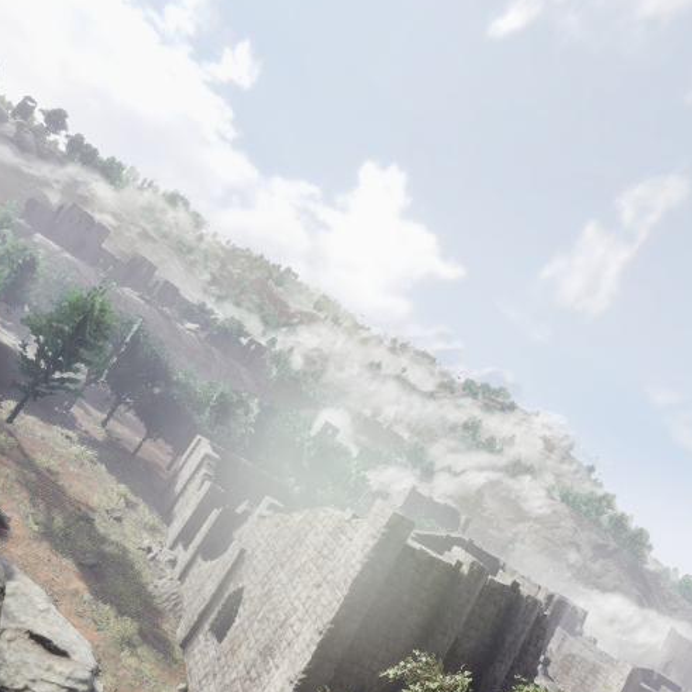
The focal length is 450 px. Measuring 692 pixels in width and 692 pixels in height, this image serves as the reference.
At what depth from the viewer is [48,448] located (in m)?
32.4

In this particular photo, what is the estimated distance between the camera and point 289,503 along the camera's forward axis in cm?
4712

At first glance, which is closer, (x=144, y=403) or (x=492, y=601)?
(x=492, y=601)

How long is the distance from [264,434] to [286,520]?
4133cm

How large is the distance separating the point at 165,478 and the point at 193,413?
25.5 ft

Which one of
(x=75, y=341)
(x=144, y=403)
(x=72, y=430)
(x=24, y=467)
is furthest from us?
(x=144, y=403)

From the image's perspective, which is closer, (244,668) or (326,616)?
(326,616)

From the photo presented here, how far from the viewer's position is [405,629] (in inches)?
713

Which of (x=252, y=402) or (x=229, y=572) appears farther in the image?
(x=252, y=402)

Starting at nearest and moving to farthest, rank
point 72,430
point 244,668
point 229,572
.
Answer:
point 244,668 < point 229,572 < point 72,430

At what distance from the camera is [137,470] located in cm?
4366

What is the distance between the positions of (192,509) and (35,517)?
10.7 metres

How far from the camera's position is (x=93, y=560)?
24218 mm

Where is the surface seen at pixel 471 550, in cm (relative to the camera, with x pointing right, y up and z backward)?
(909, -1500, -3197)

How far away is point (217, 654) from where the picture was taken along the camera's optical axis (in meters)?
20.9

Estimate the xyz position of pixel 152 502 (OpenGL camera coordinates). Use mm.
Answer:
(-16723, -13721, -38242)

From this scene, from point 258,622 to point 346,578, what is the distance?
20.8 feet

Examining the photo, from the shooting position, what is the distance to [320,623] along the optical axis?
16.5 m

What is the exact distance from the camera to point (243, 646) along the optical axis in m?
19.8

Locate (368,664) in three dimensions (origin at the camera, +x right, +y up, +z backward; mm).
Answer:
(898, -12936, -17496)

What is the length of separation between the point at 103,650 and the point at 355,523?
12793 mm

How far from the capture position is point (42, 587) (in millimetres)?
20219

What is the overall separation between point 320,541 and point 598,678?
3293 cm
